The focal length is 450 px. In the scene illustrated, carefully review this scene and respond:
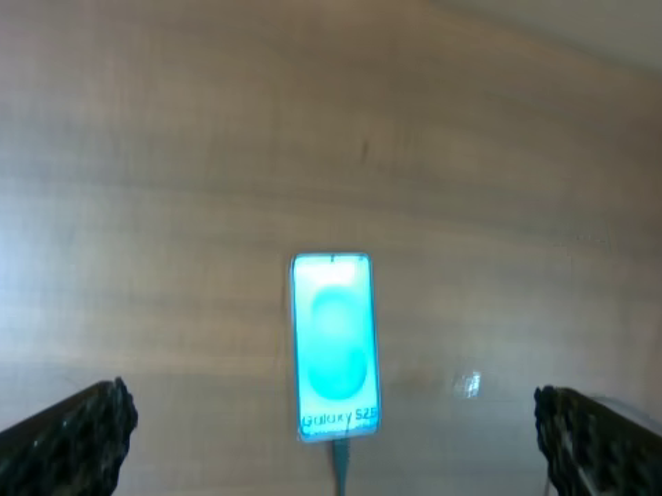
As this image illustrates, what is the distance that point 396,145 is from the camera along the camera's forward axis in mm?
425

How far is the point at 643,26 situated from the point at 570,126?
129mm

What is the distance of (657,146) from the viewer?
0.528 meters

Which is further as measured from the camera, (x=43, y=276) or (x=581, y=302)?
(x=581, y=302)

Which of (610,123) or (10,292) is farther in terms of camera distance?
(610,123)

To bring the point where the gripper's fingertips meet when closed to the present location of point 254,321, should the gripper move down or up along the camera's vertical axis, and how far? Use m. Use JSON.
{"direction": "down", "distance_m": 0.026}

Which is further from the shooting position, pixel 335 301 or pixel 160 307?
pixel 335 301

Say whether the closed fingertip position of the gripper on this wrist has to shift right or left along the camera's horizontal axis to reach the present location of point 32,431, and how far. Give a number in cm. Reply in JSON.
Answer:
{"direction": "left", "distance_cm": 4.8}

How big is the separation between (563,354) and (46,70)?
52.5cm

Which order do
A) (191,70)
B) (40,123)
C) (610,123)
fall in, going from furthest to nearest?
(610,123) > (191,70) > (40,123)

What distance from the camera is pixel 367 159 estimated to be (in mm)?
414

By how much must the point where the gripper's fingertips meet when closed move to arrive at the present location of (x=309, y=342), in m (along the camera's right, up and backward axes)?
(-0.019, -0.043, -0.270)

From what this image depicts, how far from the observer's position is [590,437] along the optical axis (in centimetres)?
8.2

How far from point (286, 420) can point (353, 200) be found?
0.640 ft

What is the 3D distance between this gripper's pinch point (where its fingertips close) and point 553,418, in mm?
47

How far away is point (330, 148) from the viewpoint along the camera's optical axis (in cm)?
40.5

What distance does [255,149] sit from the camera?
15.17 inches

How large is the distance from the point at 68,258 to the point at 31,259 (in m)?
0.024

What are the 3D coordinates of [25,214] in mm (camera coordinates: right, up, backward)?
(-223, 25, -329)

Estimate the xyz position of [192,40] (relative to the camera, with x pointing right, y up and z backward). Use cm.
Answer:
(-11.8, 17.8, -38.4)

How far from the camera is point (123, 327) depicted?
1.099 feet

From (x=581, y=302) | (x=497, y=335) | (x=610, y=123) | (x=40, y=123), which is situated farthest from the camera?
(x=610, y=123)

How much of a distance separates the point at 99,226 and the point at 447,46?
1.224ft

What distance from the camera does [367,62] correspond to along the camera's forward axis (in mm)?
430

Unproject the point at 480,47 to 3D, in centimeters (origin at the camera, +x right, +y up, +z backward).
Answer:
(16.0, 21.5, -47.3)

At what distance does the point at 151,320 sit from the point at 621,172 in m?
0.519

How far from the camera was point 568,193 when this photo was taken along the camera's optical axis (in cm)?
47.7
